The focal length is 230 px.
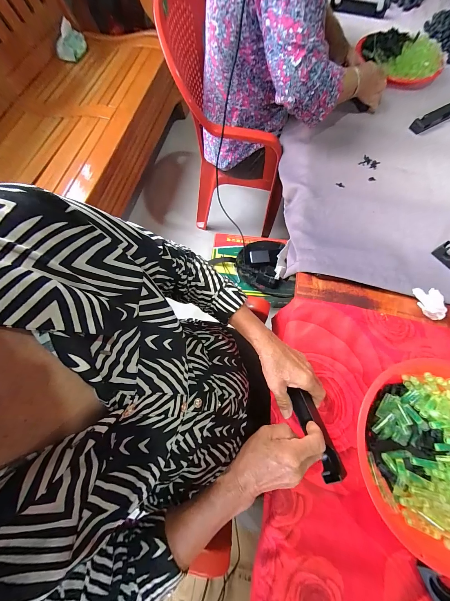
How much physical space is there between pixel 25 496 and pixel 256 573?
417 mm

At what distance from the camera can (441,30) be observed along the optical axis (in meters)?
0.800

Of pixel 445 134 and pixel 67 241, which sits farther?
pixel 445 134

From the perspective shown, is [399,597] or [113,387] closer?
[113,387]

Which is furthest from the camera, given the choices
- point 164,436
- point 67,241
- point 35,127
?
point 35,127

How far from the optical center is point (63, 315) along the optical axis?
0.174m

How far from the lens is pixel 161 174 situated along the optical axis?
138.8 cm

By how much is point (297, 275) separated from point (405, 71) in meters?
0.776

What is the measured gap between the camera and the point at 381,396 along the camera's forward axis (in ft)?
1.215

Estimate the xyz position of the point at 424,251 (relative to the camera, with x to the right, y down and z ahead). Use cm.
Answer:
(43.0, -10.6, 49.7)

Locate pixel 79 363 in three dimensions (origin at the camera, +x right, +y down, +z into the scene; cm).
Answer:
(-11.1, 4.8, 17.7)

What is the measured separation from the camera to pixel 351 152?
0.610 m

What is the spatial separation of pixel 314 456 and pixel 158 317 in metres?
0.260

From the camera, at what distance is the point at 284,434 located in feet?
1.017

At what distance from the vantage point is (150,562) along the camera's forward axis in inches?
10.42

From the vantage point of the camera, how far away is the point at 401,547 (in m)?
0.336

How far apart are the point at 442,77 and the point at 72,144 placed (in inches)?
54.91

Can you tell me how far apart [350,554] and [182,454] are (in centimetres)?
28.8

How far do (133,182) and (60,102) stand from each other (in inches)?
16.36

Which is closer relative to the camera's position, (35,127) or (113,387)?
(113,387)

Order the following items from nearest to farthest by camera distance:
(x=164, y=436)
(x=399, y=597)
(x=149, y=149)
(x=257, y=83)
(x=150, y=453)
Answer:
1. (x=150, y=453)
2. (x=164, y=436)
3. (x=399, y=597)
4. (x=257, y=83)
5. (x=149, y=149)

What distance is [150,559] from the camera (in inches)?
10.46

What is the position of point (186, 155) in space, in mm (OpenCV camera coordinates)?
(-242, -897, 1432)
